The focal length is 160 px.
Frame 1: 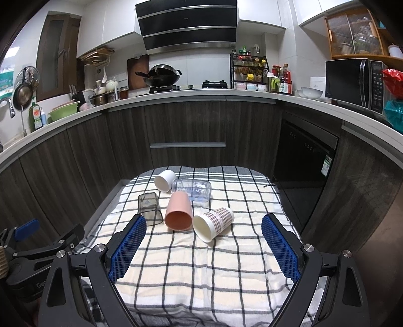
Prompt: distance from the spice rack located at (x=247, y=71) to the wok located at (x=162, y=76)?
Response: 783 mm

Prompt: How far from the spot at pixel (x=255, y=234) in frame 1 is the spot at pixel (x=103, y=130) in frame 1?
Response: 1297 mm

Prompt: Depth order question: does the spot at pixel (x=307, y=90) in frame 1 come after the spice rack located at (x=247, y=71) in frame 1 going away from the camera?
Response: nope

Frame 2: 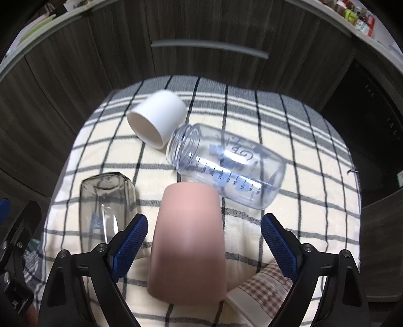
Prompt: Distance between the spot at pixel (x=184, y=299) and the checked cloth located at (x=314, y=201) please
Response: 220 mm

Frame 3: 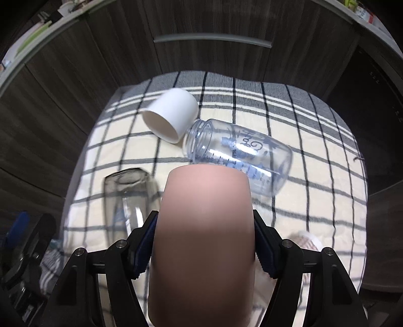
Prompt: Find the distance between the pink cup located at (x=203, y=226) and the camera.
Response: 73 mm

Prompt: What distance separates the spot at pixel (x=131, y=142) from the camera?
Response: 242 mm

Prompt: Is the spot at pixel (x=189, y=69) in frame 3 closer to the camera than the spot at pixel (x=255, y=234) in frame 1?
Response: nope

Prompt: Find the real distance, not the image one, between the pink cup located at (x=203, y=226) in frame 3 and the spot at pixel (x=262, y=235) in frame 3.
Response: 37 mm

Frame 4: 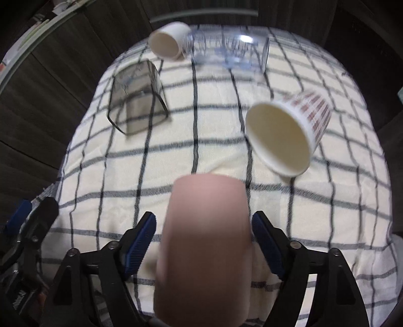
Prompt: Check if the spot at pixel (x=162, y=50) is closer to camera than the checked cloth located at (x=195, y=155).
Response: nope

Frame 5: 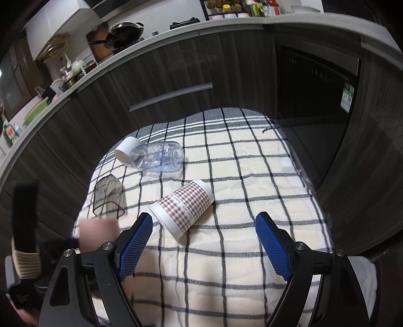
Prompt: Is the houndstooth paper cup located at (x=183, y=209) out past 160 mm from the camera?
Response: yep

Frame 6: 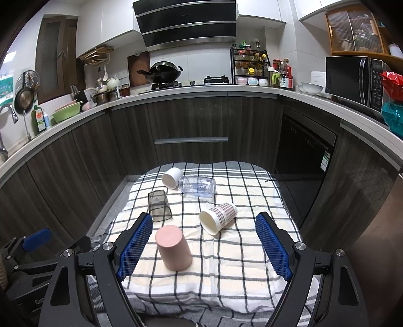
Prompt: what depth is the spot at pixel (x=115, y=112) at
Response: 1074 mm

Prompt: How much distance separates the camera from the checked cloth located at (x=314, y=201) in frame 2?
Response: 193 mm

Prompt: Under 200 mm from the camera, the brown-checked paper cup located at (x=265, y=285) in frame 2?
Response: yep

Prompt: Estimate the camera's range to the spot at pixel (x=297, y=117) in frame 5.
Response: 650 mm

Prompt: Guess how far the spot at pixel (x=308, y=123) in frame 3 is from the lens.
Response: 242 mm

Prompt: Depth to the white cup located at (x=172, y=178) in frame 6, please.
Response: 562 mm

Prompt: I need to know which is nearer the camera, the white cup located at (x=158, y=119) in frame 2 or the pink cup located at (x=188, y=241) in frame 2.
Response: the pink cup

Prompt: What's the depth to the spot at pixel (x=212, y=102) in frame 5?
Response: 931 mm

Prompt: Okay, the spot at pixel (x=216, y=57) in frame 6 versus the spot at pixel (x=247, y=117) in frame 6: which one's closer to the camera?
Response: the spot at pixel (x=247, y=117) in frame 6

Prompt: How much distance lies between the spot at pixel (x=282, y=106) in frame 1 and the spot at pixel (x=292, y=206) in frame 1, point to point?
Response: 681 mm

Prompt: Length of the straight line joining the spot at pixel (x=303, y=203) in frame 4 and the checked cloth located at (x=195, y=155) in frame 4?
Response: 129 mm

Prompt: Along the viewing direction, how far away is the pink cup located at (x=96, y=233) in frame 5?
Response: 148 mm

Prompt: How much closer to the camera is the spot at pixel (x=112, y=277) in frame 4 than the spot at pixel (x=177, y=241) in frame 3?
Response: 23 mm

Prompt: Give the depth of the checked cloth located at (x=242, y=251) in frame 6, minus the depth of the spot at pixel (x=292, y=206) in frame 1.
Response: -472 mm

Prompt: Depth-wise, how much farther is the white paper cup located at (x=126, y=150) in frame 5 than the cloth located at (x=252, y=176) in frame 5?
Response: 71 mm

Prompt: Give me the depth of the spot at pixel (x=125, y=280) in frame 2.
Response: 141 mm

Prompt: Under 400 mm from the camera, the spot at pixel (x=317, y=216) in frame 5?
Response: yep

